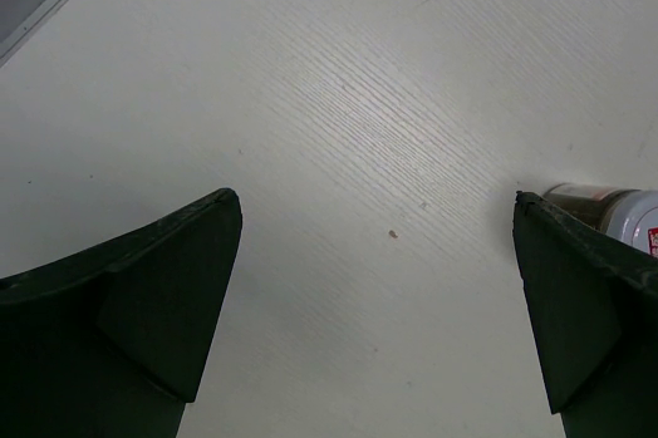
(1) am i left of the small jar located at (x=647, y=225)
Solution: yep
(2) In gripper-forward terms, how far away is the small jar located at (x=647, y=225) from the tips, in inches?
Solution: Roughly 2.4 inches.
